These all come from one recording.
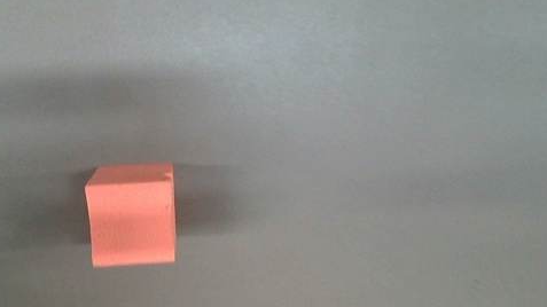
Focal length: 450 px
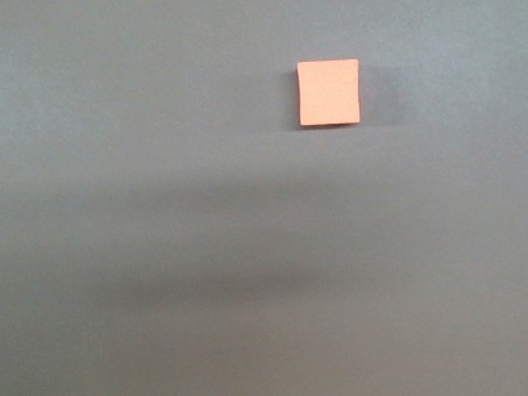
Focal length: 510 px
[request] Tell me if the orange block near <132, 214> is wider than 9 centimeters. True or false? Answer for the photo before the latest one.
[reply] false
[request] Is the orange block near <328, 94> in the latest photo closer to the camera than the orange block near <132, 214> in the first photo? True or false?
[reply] false
